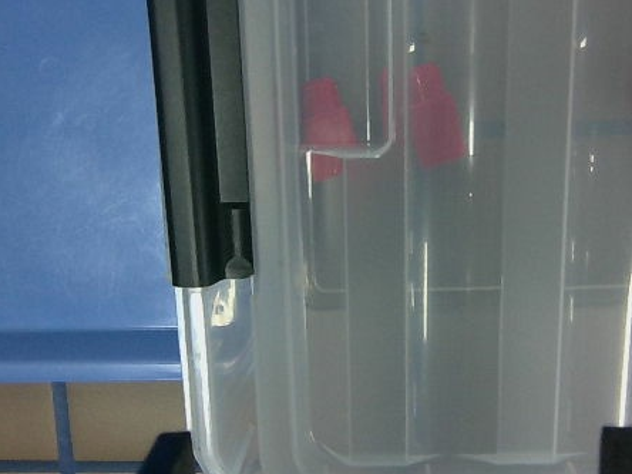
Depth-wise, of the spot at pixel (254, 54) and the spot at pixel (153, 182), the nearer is the spot at pixel (254, 54).
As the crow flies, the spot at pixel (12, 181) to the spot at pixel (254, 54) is 26.4 cm.
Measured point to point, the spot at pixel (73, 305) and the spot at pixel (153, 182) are 10.1 cm apart.
